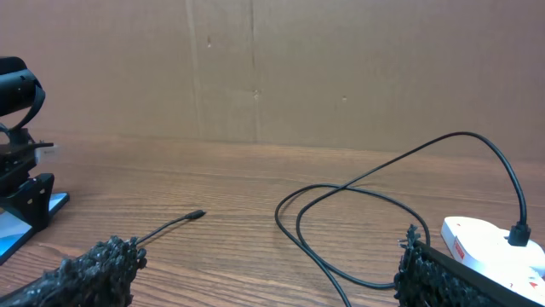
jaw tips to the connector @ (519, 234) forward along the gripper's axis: 14 cm.
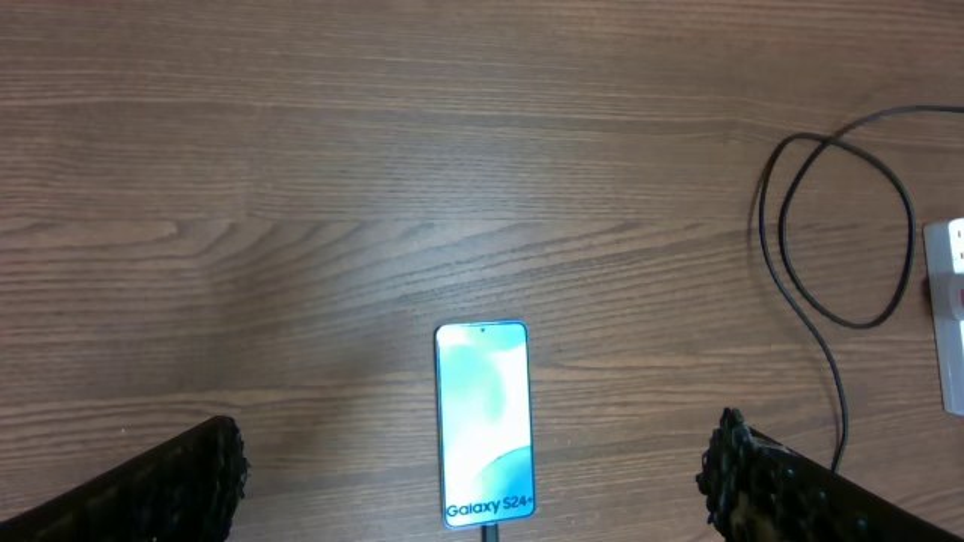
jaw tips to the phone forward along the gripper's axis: 21 cm.
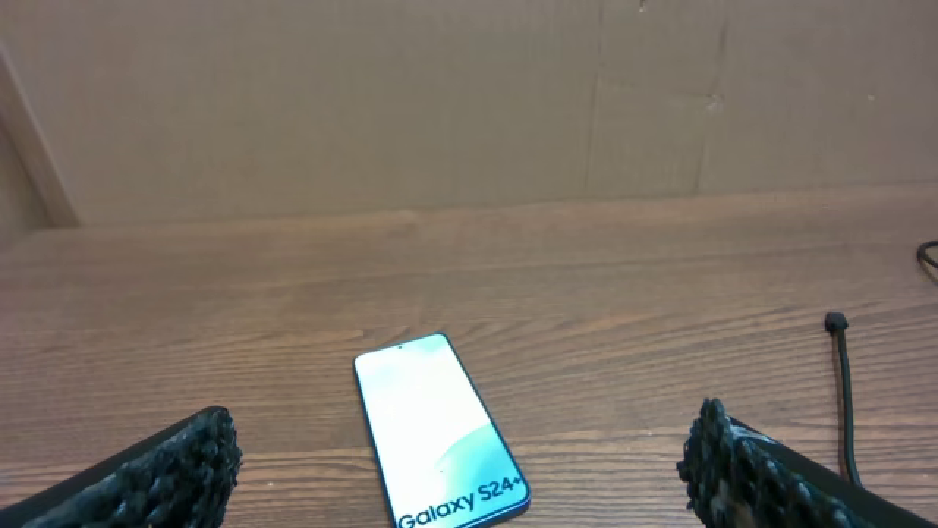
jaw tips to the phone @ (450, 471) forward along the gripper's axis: 12 cm.
